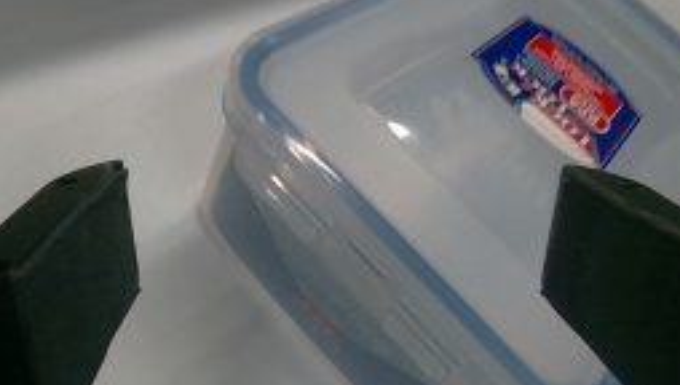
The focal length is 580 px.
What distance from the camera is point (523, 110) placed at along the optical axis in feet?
0.61

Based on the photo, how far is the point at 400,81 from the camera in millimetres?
168

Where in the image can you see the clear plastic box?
(485, 177)

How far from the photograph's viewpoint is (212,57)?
0.24 meters

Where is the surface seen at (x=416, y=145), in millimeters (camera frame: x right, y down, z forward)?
(20, -12, 158)

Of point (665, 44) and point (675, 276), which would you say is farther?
point (665, 44)

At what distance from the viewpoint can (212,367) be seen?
0.17 m

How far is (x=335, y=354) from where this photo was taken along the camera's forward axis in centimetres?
18.1

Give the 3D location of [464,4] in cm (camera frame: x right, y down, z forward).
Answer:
(4.1, -6.3, 20.0)

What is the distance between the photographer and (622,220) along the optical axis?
0.294ft

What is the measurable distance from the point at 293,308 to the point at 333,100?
7.0 centimetres

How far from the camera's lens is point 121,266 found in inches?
3.91

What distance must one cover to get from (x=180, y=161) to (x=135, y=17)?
72 mm

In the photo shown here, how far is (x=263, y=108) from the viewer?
5.53 inches

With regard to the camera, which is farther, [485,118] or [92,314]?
[485,118]

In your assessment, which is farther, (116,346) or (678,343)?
(116,346)

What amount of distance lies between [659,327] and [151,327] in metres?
0.13
